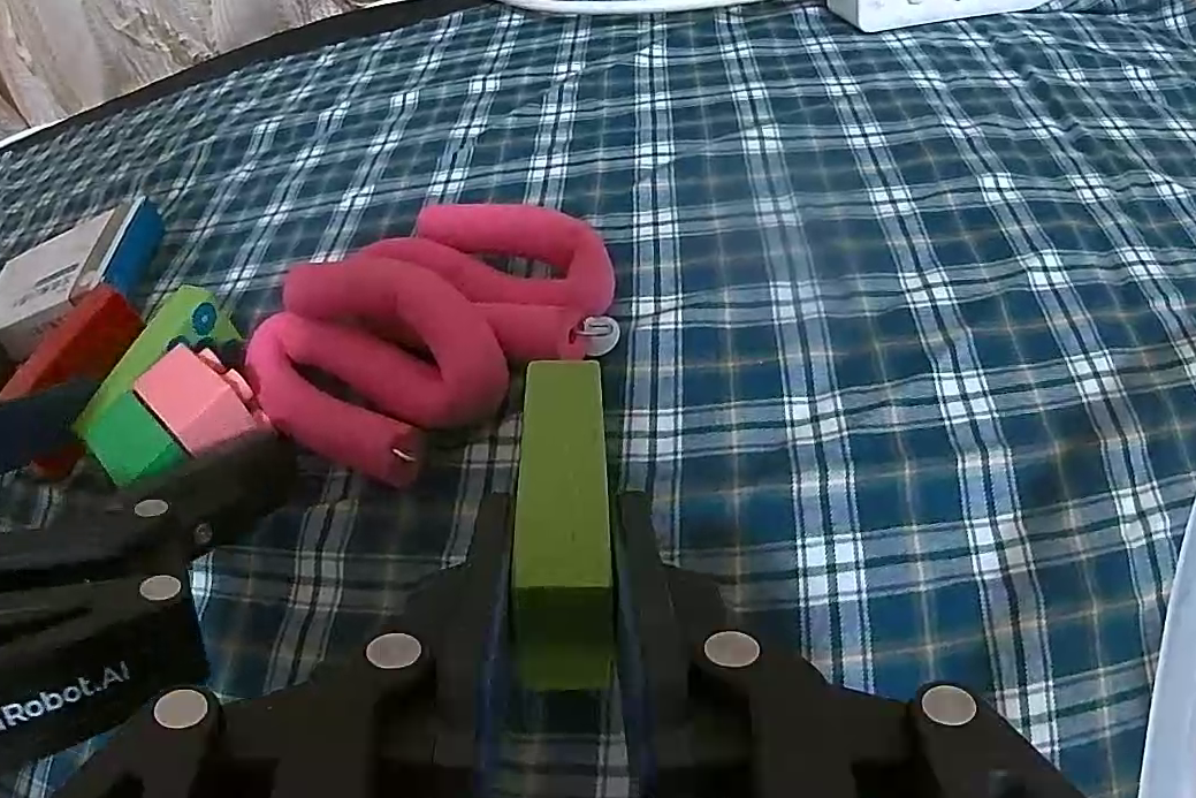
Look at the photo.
How far off is the slim green block at pixel (562, 487) from whoever took this picture? Tell me briefly.
Roughly 11.5 cm.
the depth at the blue checked cloth at pixel (952, 295)? Answer in a sentence.
The camera is 17.3 cm from the blue checked cloth at pixel (952, 295).
What's the slim green block at pixel (562, 487)'s width? Answer in a sentence.
I'd put it at 1.5 cm.
